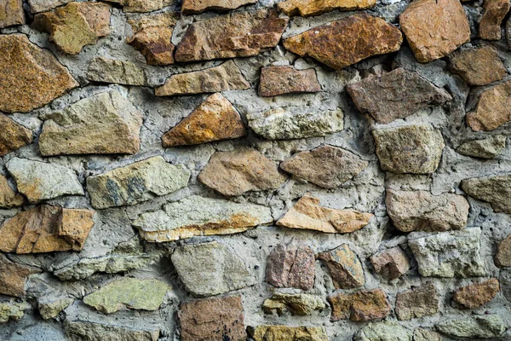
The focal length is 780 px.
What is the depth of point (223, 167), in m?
1.927
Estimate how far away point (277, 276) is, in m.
1.921
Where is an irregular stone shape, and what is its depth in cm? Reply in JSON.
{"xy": [201, 219], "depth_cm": 191.9}
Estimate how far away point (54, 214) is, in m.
1.888
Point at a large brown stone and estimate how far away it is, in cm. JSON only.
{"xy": [347, 41], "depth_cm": 192.4}
